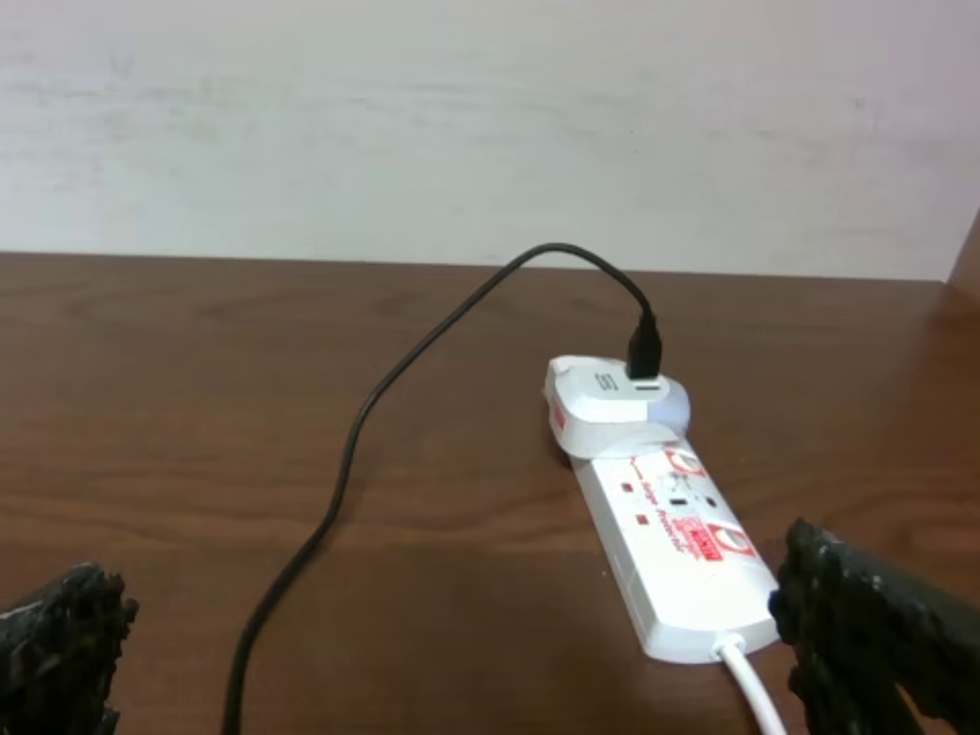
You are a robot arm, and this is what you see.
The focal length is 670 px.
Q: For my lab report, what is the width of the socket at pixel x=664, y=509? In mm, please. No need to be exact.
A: I'd say 64 millimeters.
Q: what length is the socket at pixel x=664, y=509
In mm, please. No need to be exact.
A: Estimated 168 millimeters.
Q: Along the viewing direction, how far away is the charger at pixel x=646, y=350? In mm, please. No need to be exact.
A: It's 350 millimeters away.
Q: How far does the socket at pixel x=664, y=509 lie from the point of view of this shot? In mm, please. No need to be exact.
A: Maybe 313 millimeters.
